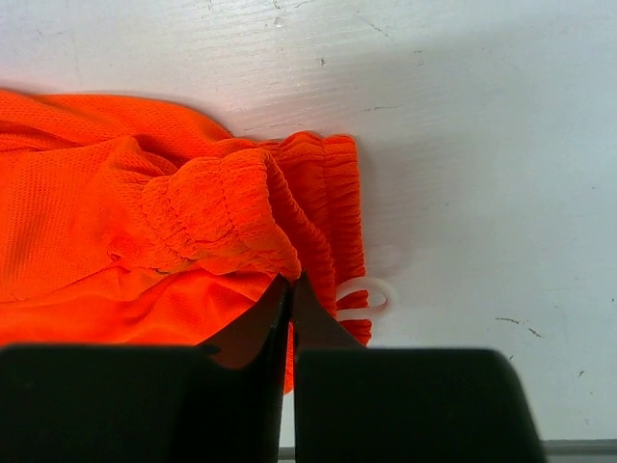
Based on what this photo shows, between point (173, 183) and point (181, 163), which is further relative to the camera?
point (181, 163)

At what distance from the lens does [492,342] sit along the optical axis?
0.250 metres

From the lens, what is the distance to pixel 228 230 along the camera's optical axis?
14.6cm

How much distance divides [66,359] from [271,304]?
0.076 metres

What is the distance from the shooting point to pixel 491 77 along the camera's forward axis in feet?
0.535

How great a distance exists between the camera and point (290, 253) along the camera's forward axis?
150 millimetres

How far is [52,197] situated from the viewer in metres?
0.185

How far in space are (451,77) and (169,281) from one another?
0.166 meters

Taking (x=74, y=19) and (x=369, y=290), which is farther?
(x=369, y=290)

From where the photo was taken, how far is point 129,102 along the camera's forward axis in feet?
0.576

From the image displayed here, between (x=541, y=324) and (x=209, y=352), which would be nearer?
(x=209, y=352)

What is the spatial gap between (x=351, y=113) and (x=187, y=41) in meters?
0.080

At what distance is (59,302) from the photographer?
20.8 cm

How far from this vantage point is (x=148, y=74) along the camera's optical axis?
0.574 ft

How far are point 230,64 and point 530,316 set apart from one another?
8.89 inches

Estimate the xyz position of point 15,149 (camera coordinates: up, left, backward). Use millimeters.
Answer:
(43, 145, -185)

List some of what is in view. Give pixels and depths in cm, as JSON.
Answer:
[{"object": "white drawstring", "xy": [360, 313], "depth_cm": 20.6}]

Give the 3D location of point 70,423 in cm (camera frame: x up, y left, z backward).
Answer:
(-1.5, 1.9, -3.0)
